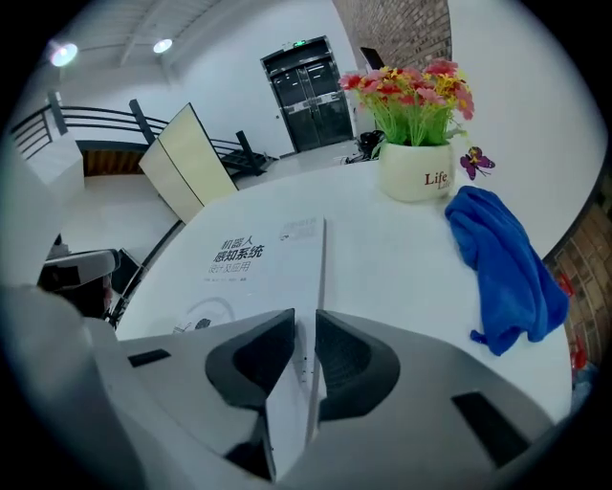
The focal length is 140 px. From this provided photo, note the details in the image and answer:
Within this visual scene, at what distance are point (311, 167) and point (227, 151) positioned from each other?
124.05 inches

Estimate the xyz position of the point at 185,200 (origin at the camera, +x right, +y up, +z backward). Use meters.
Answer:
(-2.323, 0.784, -2.232)

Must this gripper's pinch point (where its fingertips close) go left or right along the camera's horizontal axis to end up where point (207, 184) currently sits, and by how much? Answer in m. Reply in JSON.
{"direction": "left", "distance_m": 1.624}

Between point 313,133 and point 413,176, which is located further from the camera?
point 313,133

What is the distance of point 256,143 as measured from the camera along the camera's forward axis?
13.675ft

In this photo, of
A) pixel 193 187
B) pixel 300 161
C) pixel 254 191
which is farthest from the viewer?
pixel 300 161

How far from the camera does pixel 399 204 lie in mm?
188

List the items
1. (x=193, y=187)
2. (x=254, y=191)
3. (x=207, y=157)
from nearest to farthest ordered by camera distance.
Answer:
(x=254, y=191)
(x=207, y=157)
(x=193, y=187)

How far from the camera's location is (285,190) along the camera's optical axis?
0.326 meters

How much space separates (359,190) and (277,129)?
5122mm

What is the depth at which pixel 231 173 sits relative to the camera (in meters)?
4.159

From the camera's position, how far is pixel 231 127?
12.290 feet

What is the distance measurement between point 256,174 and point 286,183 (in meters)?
4.130

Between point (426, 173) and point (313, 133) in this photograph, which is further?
point (313, 133)

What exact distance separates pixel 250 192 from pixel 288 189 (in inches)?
5.95

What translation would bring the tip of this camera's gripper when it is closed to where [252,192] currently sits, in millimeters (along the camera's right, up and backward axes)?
(-149, 195, -289)

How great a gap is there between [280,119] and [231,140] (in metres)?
1.834

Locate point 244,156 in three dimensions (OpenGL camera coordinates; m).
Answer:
(-1.887, 2.589, -3.832)

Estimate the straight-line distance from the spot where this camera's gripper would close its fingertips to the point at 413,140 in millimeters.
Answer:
249

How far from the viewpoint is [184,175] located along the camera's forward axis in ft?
6.125

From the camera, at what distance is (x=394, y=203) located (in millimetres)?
192

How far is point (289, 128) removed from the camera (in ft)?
12.685

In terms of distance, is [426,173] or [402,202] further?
[402,202]

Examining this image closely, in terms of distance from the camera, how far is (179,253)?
0.300 metres

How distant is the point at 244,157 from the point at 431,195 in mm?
4858

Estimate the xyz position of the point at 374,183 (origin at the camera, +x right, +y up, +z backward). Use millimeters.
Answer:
(126, 108, -242)
